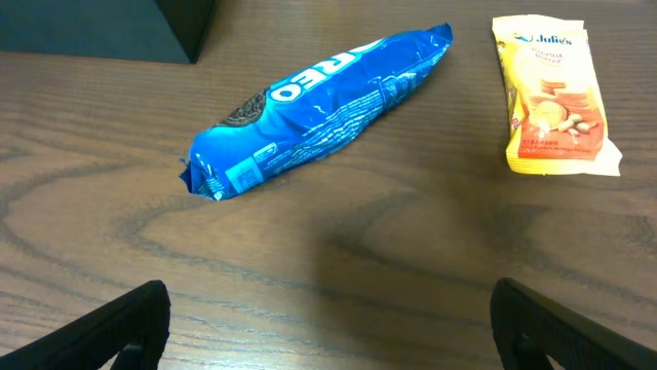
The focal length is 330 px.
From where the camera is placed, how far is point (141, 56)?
0.25 meters

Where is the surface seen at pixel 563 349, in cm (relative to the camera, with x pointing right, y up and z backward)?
(4.6, -3.2, -6.4)

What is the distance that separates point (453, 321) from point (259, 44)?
23.5 centimetres

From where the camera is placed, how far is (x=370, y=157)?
0.719 ft

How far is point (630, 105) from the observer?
0.22 meters

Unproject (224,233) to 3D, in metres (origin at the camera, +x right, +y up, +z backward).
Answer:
(-0.062, -0.031, -0.205)

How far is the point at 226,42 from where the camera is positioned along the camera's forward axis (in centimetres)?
26.5

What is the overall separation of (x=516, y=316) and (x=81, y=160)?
0.27m

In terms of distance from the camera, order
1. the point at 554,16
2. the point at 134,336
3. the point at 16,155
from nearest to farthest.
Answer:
1. the point at 134,336
2. the point at 16,155
3. the point at 554,16

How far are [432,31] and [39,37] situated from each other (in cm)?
28.4

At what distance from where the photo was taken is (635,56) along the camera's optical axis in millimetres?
239

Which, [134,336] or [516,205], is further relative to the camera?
[516,205]

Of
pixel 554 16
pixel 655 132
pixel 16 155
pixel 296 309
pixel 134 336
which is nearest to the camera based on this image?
pixel 134 336

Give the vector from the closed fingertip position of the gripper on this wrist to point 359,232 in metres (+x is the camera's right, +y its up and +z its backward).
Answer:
(0.021, 0.005, -0.106)

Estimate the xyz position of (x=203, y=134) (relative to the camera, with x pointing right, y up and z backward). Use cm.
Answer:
(-6.7, 2.7, -18.4)

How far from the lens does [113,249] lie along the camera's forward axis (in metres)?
0.20

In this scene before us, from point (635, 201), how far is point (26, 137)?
16.14 inches

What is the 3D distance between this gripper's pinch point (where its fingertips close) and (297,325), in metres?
0.10

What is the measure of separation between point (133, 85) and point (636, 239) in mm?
349

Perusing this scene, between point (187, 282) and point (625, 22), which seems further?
point (625, 22)

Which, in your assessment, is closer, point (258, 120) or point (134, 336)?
point (134, 336)

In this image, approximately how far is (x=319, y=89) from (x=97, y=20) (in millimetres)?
159

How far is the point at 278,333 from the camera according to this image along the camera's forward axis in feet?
0.60

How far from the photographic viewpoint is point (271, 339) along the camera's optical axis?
0.592 feet

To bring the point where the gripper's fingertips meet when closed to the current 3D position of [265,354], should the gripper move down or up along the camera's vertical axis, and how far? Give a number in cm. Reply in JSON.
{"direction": "down", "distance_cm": 5.7}

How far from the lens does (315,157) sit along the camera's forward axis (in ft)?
0.70

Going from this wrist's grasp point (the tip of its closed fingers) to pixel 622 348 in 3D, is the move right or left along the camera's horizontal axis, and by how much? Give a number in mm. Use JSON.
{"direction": "right", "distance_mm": 53}
